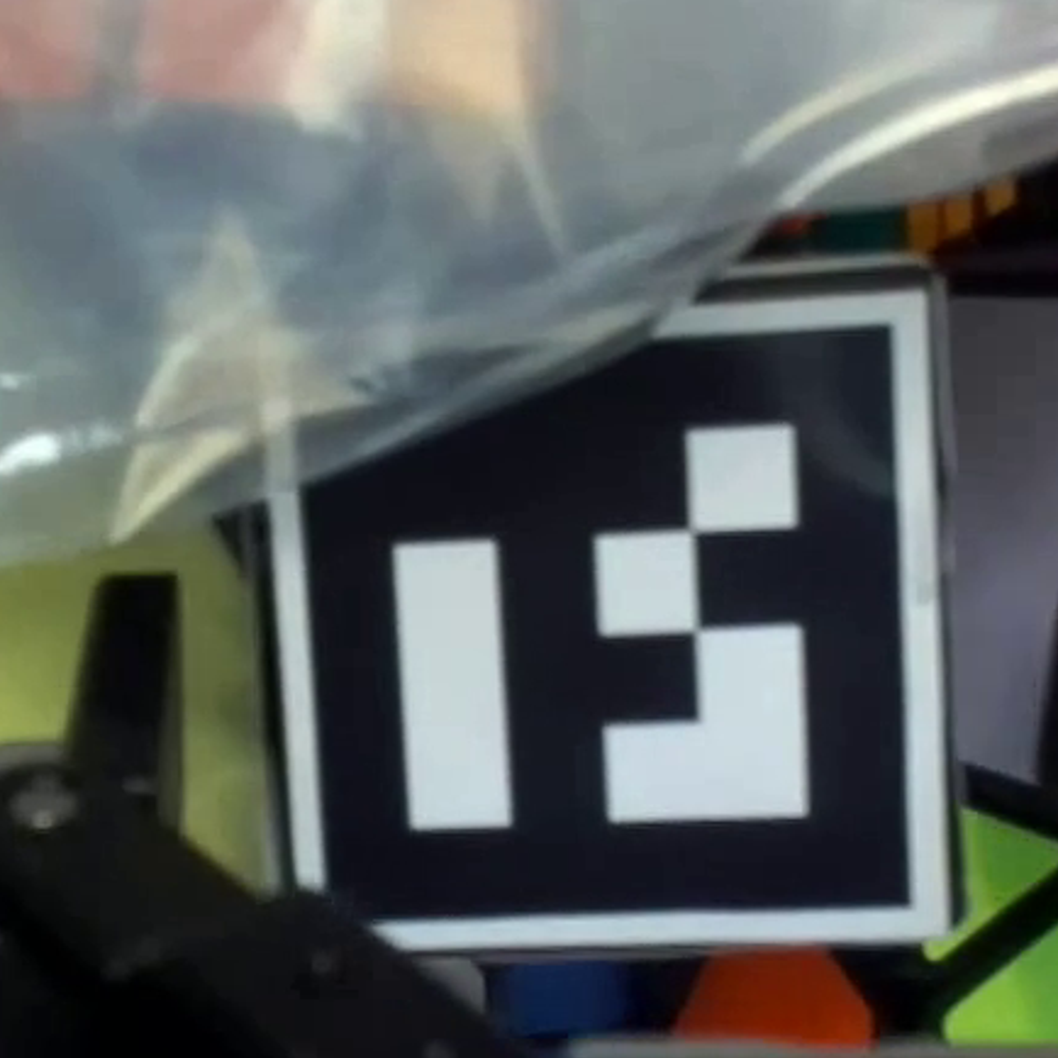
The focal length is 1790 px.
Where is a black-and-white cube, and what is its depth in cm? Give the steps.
Position in the image: (615, 588)
Opposite edges: (273, 627), (940, 602)
Size in the image = √((940 − 273)² + (627 − 602)²) = 667 px
True size ≈ 5.5 cm
Depth = focal length × true size / size in the image = 1790 × 5.5 / 667 = 14.8 cm
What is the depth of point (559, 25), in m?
0.136
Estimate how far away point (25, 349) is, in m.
0.146
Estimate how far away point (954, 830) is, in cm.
14.8
